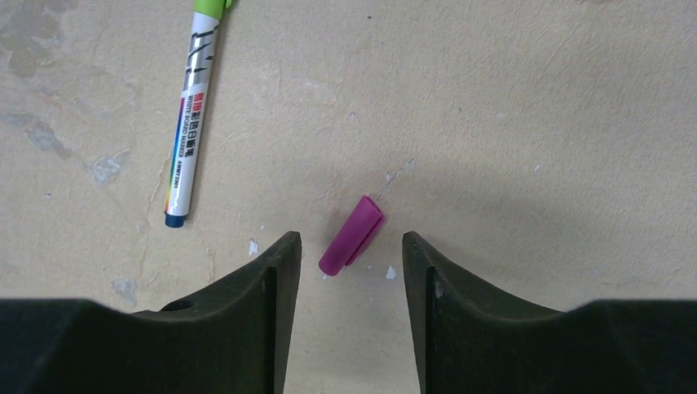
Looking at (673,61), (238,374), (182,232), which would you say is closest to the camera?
(238,374)

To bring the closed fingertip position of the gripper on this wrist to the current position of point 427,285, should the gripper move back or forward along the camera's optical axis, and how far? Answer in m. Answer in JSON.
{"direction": "back", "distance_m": 0.052}

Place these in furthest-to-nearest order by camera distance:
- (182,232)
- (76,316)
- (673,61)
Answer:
(182,232) → (673,61) → (76,316)

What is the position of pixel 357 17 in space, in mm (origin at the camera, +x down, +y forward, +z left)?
(-77, 147, -1)

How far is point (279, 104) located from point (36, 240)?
167mm

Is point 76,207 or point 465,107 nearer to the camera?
point 465,107

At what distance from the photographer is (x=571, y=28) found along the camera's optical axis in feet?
0.45

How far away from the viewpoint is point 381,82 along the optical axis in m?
0.15

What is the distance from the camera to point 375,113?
0.16 m

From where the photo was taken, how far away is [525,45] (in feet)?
0.46

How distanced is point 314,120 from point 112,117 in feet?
0.34

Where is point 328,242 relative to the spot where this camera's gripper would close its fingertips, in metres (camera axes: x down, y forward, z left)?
(0.004, 0.025, 0.012)

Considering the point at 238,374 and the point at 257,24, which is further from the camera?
the point at 257,24

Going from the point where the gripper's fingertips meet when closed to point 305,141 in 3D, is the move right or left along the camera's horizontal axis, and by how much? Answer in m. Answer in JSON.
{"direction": "left", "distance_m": 0.021}

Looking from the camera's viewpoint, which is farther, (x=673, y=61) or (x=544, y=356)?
(x=673, y=61)

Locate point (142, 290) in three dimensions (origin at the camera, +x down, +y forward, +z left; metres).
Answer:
(0.051, 0.199, 0.120)

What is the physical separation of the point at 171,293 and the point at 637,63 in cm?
24.5

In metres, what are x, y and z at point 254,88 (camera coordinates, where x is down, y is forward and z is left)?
(-0.051, 0.160, 0.046)

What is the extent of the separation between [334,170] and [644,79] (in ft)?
0.43

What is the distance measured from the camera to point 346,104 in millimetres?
157

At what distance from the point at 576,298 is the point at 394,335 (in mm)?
88

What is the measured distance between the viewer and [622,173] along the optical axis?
14.8 cm

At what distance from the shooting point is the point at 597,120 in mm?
144

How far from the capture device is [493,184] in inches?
6.16

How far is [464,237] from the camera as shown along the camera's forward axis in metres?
0.16

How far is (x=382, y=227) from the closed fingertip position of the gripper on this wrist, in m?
0.03

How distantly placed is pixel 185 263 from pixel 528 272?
0.17 meters
